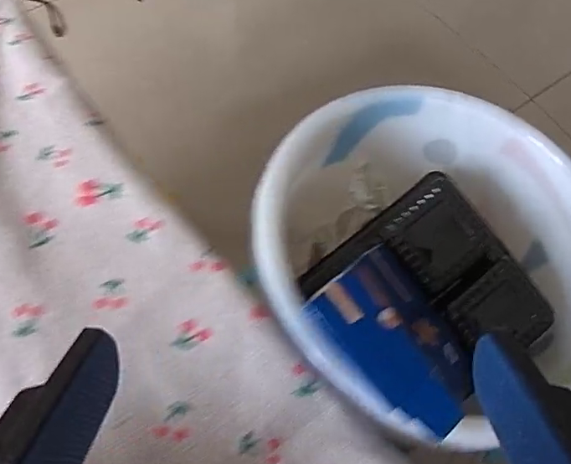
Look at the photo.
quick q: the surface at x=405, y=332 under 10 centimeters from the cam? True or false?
False.
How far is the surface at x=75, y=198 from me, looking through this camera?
20.3 centimeters.
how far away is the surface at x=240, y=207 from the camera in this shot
57.5 centimeters.
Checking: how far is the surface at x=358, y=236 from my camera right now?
26.8 centimeters.
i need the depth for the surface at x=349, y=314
16.8 centimeters.
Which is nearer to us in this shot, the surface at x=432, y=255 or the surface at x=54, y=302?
The surface at x=54, y=302.
